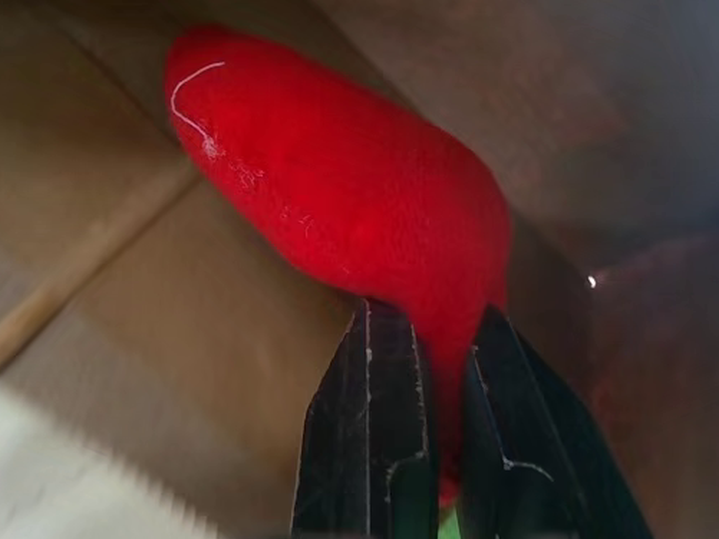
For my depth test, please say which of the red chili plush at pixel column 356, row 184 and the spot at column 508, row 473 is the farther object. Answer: red chili plush at pixel column 356, row 184
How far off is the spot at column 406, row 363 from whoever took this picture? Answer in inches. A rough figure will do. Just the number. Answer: 3
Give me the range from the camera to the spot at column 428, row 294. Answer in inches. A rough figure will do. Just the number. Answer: 3
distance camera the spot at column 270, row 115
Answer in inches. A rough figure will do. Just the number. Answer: 4
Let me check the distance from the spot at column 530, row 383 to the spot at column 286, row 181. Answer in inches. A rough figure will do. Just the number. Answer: 2
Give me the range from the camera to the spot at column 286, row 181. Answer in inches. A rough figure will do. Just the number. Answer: 4
